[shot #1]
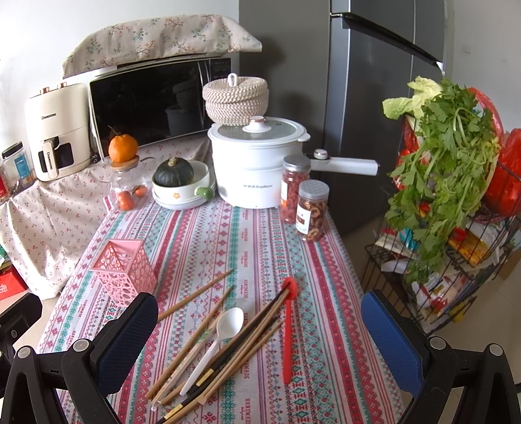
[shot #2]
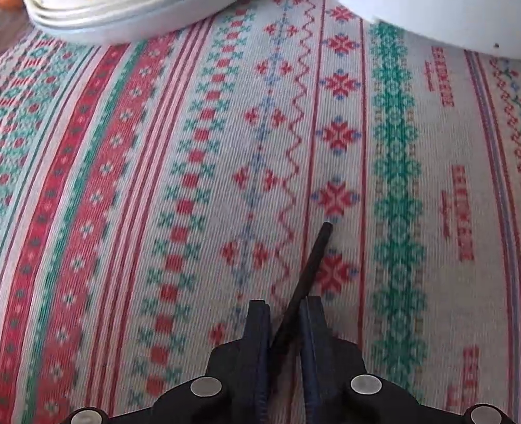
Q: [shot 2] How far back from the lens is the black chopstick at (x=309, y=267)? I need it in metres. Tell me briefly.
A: Estimated at 0.13 m.
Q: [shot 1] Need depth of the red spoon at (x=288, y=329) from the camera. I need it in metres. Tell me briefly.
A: Somewhere near 0.33 m.
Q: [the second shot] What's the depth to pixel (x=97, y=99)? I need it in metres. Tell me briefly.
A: I'd say 0.19 m.
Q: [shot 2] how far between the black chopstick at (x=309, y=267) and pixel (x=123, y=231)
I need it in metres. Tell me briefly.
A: About 0.08 m apart.
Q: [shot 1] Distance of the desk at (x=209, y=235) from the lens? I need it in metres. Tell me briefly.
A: It's about 0.52 m away.
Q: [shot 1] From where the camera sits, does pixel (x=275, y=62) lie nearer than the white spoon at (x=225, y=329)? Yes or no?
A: no
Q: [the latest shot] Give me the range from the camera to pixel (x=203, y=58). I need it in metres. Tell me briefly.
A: It's roughly 0.19 m from the lens.
